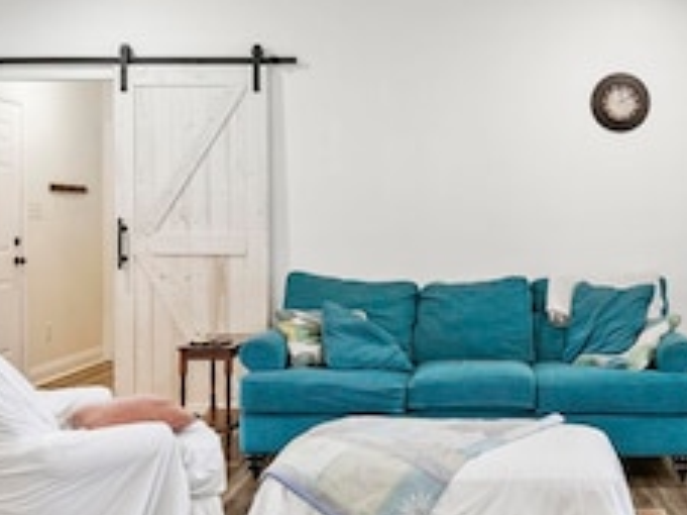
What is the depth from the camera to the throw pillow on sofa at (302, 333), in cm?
459.4
